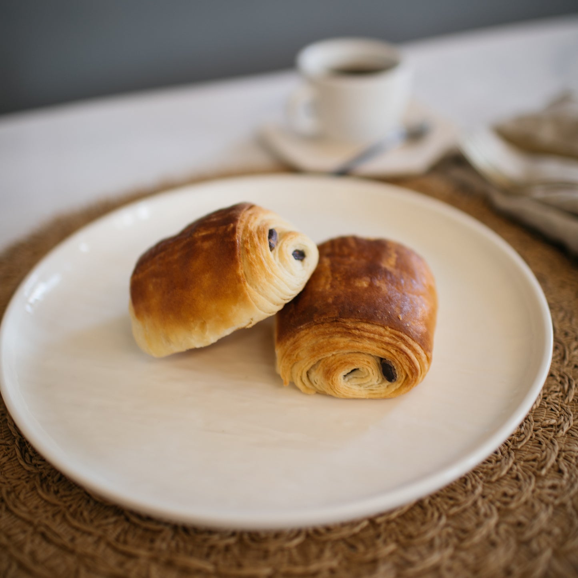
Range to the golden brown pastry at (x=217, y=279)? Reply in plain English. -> About 43.2 centimeters from the camera.
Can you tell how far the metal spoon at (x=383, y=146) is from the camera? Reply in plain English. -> Depth: 61.1 centimeters.
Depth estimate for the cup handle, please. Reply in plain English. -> Approximately 64.0 centimeters.
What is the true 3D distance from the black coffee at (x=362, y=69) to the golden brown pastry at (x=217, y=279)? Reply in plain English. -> I'd say 27.6 centimeters.
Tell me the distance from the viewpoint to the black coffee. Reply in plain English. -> Estimated at 63.6 centimeters.
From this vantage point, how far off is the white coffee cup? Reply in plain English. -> Approximately 59.6 centimeters.
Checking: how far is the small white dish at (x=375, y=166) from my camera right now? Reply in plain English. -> Estimated at 60.0 centimeters.
